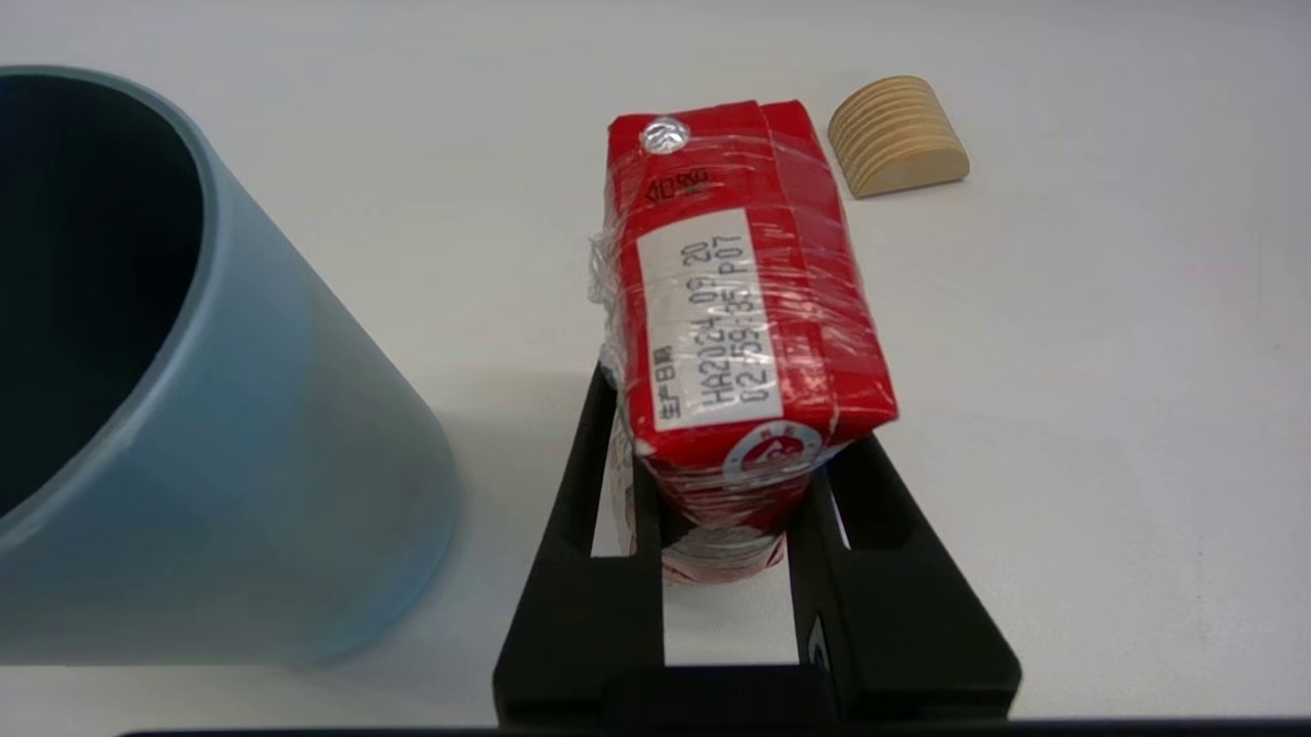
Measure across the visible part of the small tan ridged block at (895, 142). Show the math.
Actual size: about 3.7 cm
Opposite edges: (872, 82), (914, 190)
Apparent size = sqrt((914 - 872)^2 + (190 - 82)^2) = 116 px
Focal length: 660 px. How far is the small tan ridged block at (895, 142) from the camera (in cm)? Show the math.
Depth = focal length * actual size / apparent size = 660 * 3.7 / 116 = 21.1 cm
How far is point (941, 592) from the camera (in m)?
0.07
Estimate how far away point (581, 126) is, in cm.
22.8
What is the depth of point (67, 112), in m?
0.09
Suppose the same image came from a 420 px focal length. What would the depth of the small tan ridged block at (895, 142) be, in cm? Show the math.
Depth = focal length * actual size / apparent size = 420 * 3.7 / 116 = 13.4 cm
